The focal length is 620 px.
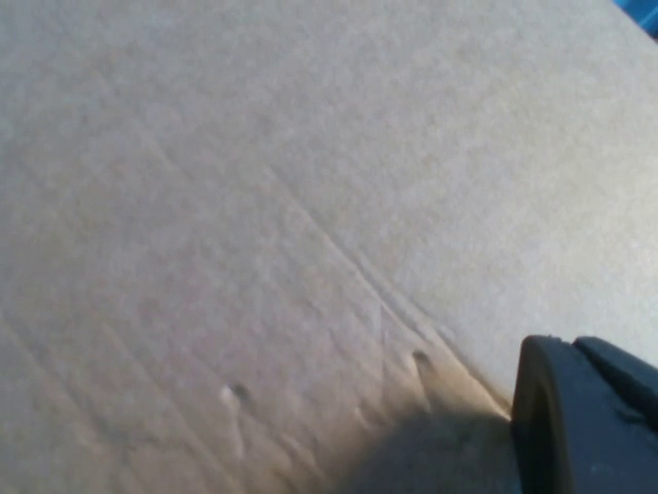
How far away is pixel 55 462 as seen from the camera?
0.093 m

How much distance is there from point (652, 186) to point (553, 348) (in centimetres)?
8.7

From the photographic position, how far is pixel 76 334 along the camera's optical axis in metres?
0.102

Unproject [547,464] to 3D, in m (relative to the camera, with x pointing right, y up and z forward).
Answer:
(0.035, -0.033, 0.098)

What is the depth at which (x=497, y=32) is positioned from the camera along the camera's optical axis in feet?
0.600

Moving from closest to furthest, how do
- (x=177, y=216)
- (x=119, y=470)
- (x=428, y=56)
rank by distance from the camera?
(x=119, y=470), (x=177, y=216), (x=428, y=56)

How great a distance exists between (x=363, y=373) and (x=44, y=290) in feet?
0.190

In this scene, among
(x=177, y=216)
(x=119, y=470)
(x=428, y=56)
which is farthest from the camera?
(x=428, y=56)

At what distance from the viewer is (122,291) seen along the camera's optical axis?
10.8 centimetres

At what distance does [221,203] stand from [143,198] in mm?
15

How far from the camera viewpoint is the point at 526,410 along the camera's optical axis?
10.9 centimetres

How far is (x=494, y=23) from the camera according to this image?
18.5cm

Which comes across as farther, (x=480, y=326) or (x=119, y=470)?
(x=480, y=326)

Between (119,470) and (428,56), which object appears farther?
(428,56)

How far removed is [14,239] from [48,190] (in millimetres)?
11

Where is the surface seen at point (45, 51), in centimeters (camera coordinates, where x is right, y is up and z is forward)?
(-5.5, 4.0, 12.5)

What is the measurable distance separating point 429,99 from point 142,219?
8.2 centimetres

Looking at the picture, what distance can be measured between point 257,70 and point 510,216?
0.069 m

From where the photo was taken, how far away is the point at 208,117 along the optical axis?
132 mm

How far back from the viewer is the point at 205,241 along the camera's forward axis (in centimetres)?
11.8

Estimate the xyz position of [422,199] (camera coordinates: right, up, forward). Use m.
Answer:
(0.023, 0.013, 0.143)

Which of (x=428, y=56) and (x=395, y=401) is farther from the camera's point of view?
(x=428, y=56)

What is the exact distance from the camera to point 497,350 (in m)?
0.131
